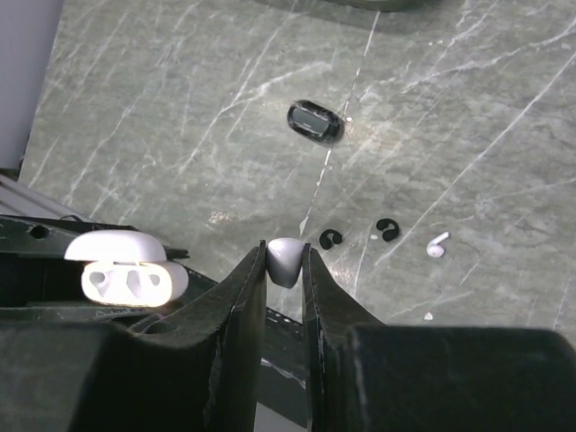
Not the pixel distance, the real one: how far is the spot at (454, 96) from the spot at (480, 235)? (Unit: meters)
about 0.154 m
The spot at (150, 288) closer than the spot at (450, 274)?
yep
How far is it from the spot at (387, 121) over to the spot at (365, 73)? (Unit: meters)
about 0.064 m
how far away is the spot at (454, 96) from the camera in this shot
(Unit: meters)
about 0.419 m
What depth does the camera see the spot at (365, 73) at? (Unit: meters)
about 0.453 m
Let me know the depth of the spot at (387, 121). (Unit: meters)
about 0.445 m
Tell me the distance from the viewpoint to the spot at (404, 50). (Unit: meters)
about 0.437 m
